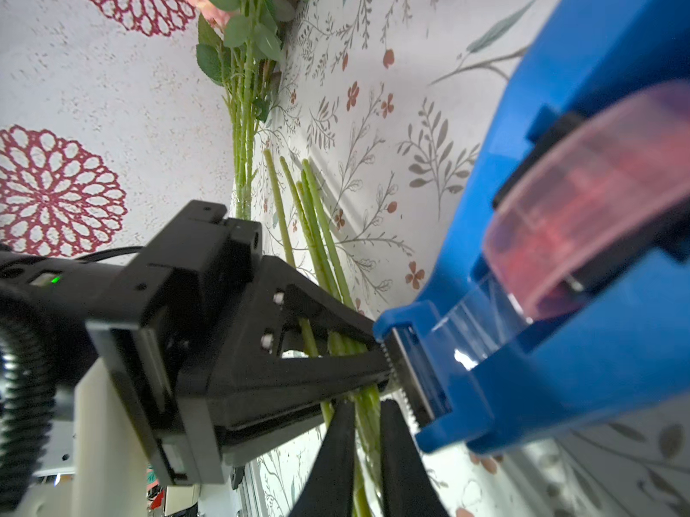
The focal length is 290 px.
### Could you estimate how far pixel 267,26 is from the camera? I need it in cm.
Roughly 28.8 centimetres from the viewpoint.

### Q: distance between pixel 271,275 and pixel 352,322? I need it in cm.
Just about 4.4 centimetres.

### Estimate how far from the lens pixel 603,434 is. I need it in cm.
Estimated at 7.4 centimetres.

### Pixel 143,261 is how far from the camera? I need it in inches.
3.8 inches or so.

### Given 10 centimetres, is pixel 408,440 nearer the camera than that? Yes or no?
Yes

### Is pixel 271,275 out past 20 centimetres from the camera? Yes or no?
No

